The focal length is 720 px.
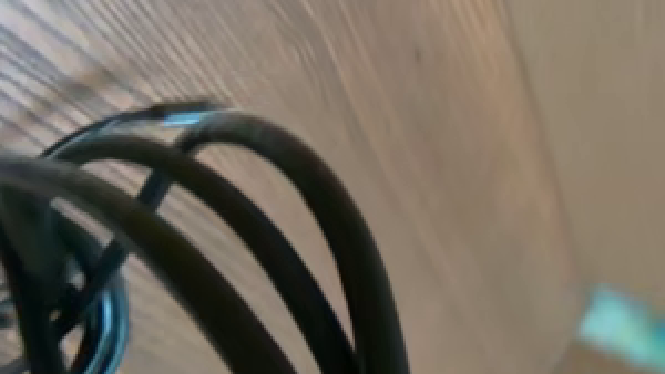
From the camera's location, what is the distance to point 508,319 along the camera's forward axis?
0.764m

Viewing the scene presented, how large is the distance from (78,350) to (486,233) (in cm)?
39.4

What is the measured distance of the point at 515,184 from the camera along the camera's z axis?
2.211ft

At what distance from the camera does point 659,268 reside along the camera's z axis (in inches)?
29.17

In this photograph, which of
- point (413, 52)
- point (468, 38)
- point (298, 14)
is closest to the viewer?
point (298, 14)

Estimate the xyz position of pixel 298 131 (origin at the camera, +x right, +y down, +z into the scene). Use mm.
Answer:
(-20, -33, 452)

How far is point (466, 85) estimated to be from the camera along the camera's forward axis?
0.564 meters

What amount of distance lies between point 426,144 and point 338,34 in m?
0.136

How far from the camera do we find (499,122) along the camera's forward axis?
2.027ft

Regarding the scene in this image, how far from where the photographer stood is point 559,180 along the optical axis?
0.724m

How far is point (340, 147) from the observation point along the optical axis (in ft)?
1.588

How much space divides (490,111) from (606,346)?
47.5 cm

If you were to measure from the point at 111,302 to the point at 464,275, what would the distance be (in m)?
0.361

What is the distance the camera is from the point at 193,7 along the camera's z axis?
14.81 inches

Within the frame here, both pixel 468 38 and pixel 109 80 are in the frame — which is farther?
pixel 468 38

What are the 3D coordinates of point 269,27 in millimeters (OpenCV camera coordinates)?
(-33, -87, 413)

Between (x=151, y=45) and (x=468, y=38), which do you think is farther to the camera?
(x=468, y=38)

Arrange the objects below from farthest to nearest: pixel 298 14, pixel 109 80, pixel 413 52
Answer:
pixel 413 52
pixel 298 14
pixel 109 80

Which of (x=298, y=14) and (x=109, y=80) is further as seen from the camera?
(x=298, y=14)

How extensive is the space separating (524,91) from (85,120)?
0.397 m

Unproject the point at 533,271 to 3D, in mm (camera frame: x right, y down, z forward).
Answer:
(219, 92, 764)

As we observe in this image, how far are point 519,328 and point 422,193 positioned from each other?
306mm

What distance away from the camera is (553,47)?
22.38 inches
